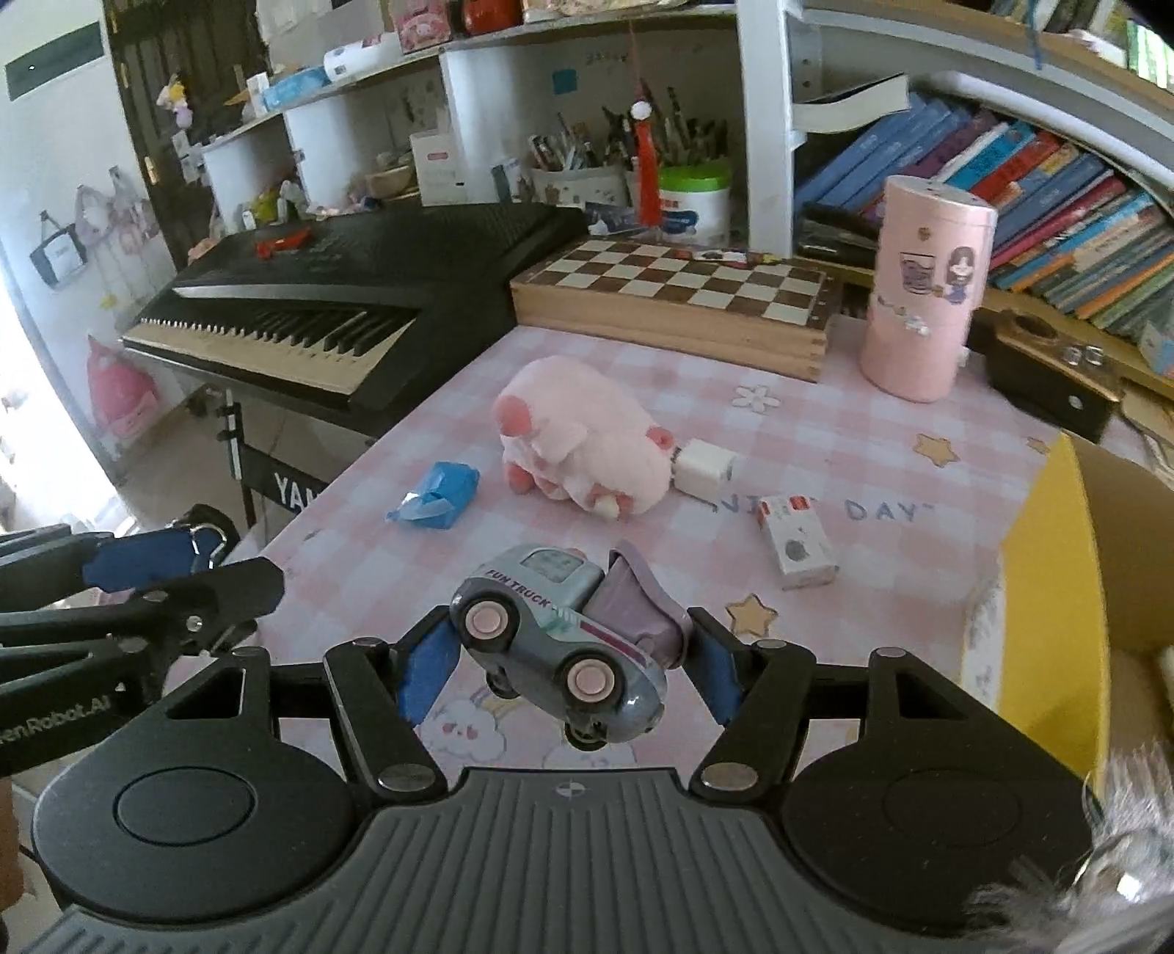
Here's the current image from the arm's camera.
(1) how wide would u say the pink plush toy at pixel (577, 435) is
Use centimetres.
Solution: Approximately 9.8 cm.
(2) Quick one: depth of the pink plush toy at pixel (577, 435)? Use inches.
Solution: The pink plush toy at pixel (577, 435) sits about 11.2 in away.
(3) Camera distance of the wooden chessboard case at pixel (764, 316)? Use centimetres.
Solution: Looks like 37.9 cm.
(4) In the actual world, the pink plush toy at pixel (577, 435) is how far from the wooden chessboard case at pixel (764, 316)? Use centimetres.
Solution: It comes to 19.9 cm.
